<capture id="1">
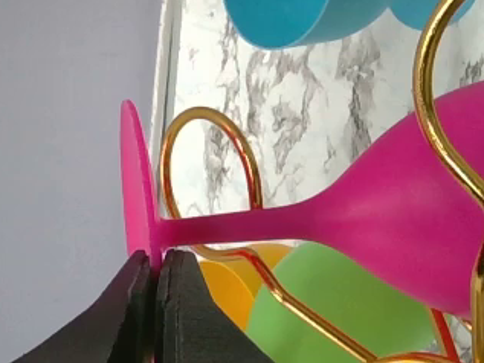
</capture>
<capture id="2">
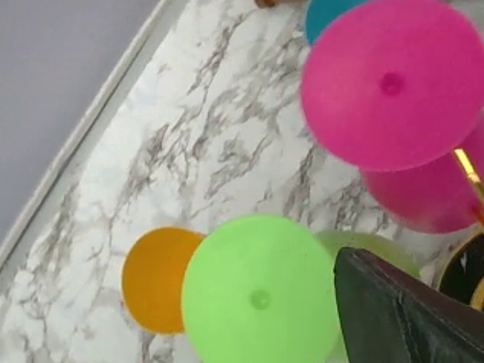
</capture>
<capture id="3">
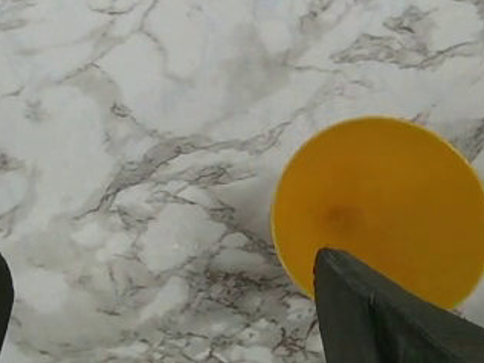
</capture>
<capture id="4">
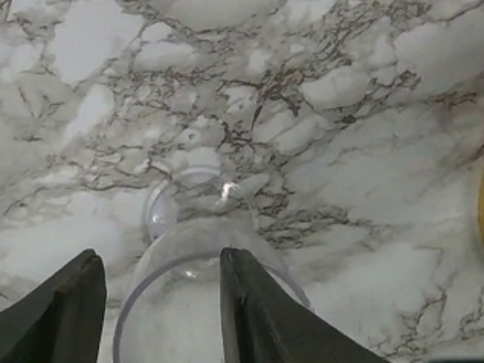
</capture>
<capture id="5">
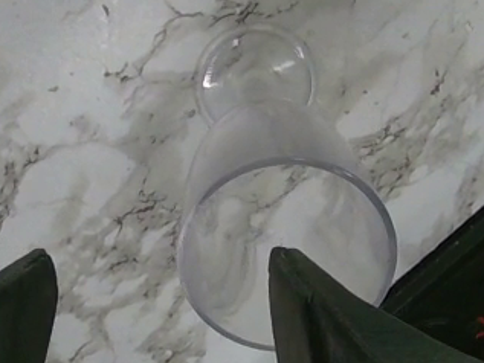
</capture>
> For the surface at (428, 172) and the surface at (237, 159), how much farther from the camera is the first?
213mm more distance.
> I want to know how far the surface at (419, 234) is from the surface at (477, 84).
The distance is about 94mm.
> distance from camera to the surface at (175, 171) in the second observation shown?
652mm or so.
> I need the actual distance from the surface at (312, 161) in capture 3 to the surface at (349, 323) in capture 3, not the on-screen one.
134mm
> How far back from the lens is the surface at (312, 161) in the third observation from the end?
It's 249mm away.
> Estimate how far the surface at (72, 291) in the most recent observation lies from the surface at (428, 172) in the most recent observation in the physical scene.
~236mm
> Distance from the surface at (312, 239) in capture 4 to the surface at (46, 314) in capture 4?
Best guess: 281mm.
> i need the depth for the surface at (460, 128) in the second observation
It's 236mm away.
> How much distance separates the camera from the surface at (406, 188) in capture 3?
The camera is 264mm from the surface at (406, 188) in capture 3.
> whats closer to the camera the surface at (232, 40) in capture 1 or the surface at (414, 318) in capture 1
Pretty sure it's the surface at (414, 318) in capture 1.
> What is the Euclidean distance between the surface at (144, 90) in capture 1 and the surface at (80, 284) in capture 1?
The distance is about 259mm.
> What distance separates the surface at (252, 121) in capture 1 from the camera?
I'd say 600mm.
